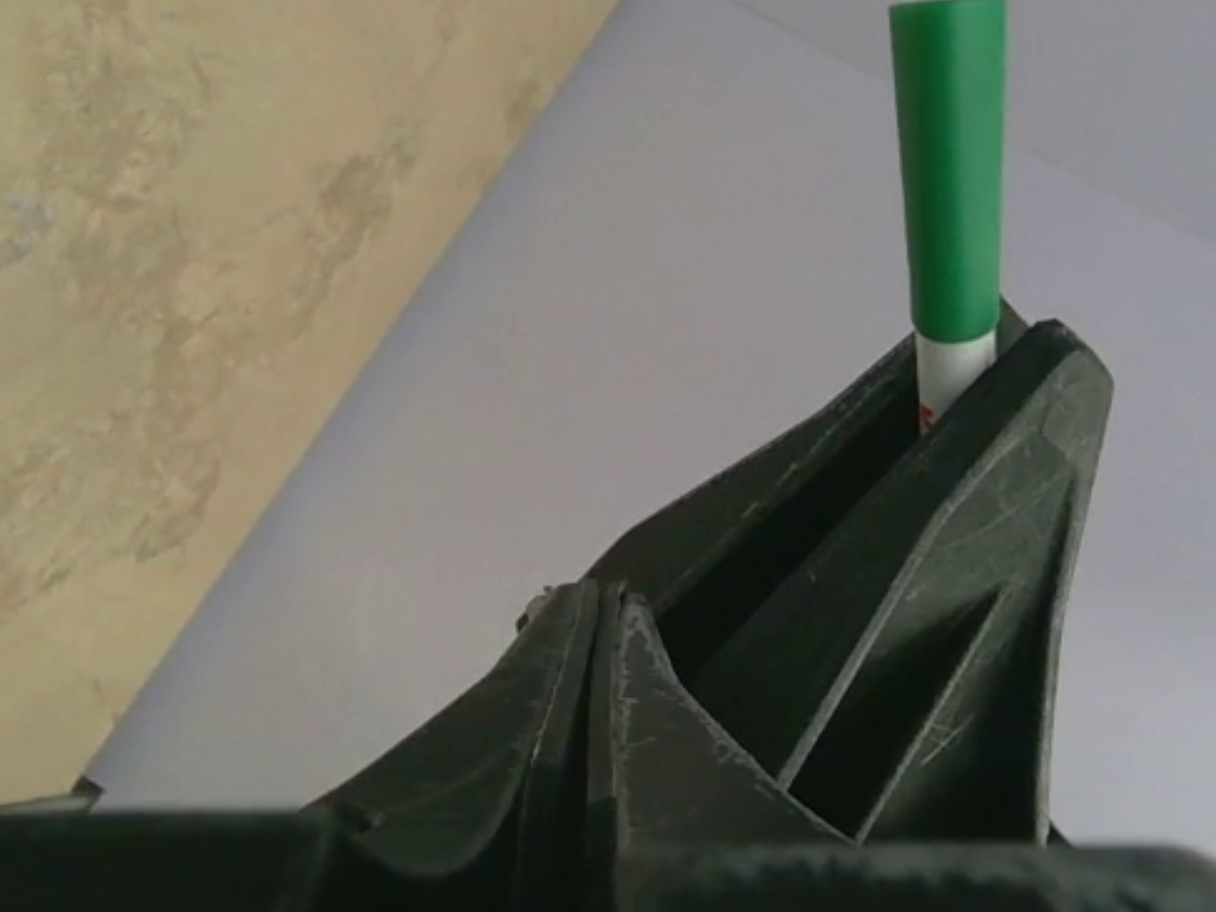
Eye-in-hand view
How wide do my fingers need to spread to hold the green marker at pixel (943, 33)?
1 cm.

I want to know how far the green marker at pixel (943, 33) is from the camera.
12 cm.

